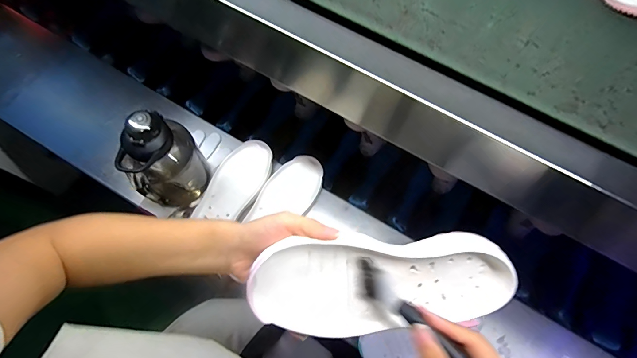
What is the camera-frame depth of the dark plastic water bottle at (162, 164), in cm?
57.3
